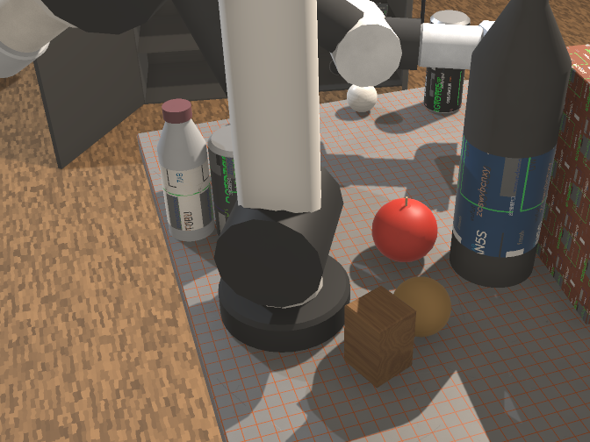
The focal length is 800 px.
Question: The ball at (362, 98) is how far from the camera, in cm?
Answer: about 109.7 cm

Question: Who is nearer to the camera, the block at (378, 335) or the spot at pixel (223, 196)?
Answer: the block at (378, 335)

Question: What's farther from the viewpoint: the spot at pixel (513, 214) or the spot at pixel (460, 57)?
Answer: the spot at pixel (460, 57)

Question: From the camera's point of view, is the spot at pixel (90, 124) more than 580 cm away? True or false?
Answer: false

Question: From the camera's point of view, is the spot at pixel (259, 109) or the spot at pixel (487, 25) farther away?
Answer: the spot at pixel (487, 25)

